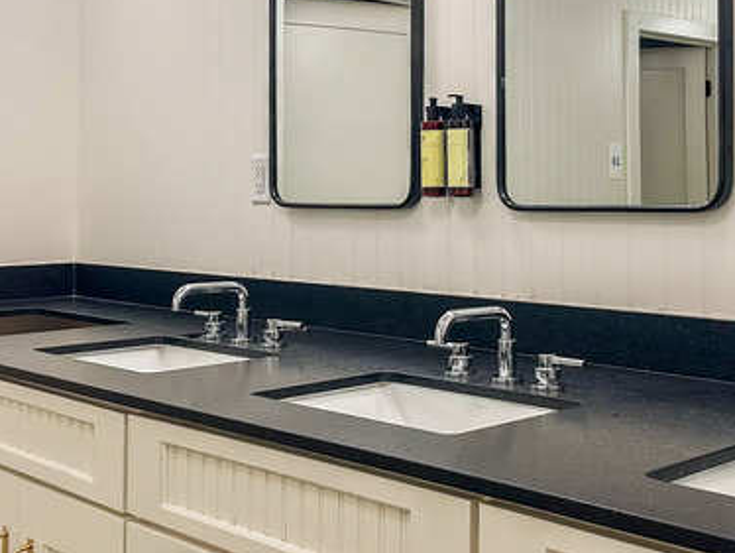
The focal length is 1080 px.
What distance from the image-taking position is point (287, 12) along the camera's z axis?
99.2 inches

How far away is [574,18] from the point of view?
189cm

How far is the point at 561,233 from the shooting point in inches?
77.0

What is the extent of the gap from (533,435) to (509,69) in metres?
0.88

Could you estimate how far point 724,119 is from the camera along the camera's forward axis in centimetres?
167

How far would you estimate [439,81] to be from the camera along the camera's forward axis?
2.18 m

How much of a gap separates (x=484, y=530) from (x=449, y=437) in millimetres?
188

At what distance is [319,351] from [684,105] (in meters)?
0.86

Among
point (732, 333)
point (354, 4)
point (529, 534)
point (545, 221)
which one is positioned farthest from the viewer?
point (354, 4)

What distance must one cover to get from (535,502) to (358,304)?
4.10ft

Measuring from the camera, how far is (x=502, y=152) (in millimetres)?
2036

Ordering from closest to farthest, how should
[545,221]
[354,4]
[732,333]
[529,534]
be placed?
[529,534]
[732,333]
[545,221]
[354,4]

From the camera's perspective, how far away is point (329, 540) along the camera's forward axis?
1407 millimetres

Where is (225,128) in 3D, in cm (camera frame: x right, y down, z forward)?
(-35, -37, 275)

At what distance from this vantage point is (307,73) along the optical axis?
2.48m

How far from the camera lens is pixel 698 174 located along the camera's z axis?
171 centimetres

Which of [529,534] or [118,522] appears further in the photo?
[118,522]

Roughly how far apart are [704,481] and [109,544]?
3.32 ft

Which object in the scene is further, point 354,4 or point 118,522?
point 354,4

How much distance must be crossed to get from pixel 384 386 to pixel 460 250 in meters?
0.40

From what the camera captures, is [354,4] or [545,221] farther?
[354,4]

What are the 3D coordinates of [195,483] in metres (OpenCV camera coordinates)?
(-0.25, 0.30, 1.63)

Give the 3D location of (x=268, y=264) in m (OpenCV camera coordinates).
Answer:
(-0.23, -0.03, 2.62)
